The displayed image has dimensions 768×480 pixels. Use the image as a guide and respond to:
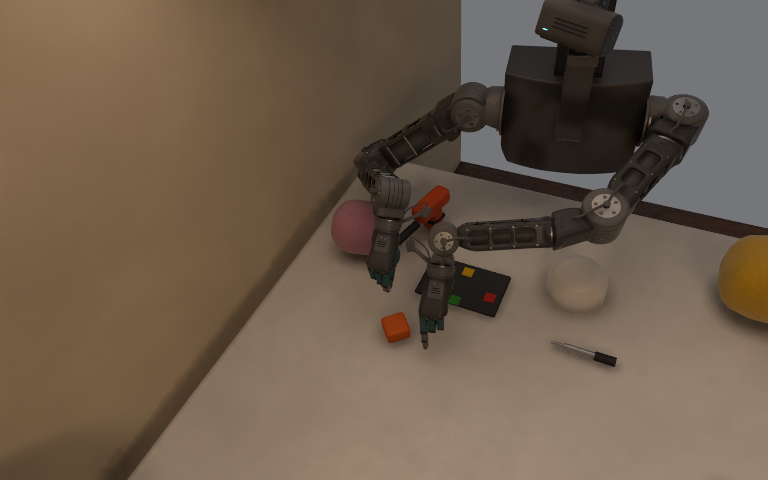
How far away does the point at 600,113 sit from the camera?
1352mm

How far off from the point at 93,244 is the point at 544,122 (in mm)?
1038

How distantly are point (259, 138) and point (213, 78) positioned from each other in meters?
0.228

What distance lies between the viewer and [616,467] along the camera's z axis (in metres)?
1.156

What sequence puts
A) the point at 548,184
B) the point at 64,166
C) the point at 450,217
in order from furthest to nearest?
the point at 548,184
the point at 450,217
the point at 64,166

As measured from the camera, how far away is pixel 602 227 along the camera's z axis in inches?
48.08

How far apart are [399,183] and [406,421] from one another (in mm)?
529

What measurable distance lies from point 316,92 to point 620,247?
0.939 m

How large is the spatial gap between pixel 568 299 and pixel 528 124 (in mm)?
444

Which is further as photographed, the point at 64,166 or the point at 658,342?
the point at 658,342

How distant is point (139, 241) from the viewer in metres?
1.159

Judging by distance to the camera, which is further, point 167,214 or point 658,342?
point 658,342

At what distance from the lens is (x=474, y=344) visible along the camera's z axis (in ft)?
4.548

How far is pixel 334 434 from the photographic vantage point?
4.138 feet

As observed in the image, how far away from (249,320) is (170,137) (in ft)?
1.796

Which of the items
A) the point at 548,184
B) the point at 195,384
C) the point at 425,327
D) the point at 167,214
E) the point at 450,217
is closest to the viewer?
the point at 167,214

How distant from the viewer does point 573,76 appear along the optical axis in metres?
1.259

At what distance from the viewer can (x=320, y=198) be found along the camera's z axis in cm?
179.1

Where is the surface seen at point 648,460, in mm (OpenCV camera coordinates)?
(535, 446, 1159)

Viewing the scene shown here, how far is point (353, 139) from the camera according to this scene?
74.37 inches

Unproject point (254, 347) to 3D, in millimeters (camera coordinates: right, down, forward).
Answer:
(-325, 270, 1441)

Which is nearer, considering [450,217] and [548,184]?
[450,217]

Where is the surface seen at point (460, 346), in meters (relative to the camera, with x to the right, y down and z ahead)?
(0.185, 0.257, 1.386)
